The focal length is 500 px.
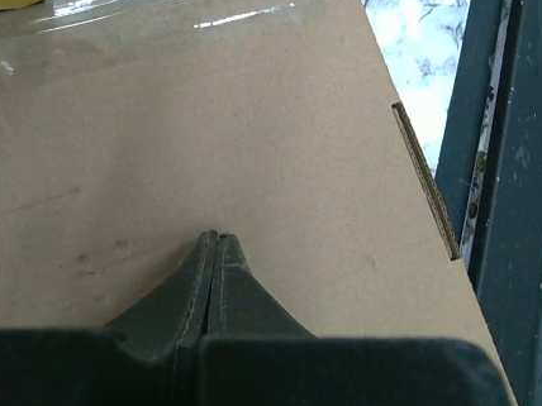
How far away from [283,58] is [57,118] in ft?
0.249

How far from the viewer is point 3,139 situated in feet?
0.444

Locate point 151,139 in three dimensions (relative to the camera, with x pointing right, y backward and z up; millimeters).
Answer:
(-37, -149, 19)

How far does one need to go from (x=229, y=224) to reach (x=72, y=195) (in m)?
0.047

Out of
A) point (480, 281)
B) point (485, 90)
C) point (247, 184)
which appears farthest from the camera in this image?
point (485, 90)

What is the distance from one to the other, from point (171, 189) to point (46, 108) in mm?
44

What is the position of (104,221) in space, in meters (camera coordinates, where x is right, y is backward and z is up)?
(-0.048, -0.141, -0.005)

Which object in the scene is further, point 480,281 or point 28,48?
point 480,281

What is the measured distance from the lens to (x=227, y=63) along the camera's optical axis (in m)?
0.161

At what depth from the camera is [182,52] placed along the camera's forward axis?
0.514 ft

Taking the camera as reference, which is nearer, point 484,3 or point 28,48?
point 28,48

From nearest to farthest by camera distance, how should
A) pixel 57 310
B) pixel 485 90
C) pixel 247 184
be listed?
pixel 57 310, pixel 247 184, pixel 485 90

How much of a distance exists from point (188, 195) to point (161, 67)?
0.042 m

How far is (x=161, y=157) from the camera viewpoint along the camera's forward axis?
149mm

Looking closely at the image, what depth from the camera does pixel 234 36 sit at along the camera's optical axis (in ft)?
0.536

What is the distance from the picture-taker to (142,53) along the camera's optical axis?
15.2 centimetres

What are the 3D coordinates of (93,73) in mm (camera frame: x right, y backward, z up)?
(-54, -146, 39)

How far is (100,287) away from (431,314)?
0.107 metres

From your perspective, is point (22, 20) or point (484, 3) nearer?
point (22, 20)

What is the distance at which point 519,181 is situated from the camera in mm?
285

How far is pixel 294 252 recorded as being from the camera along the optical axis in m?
0.158

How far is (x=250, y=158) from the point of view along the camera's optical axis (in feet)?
0.519

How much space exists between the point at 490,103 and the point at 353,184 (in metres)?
0.162
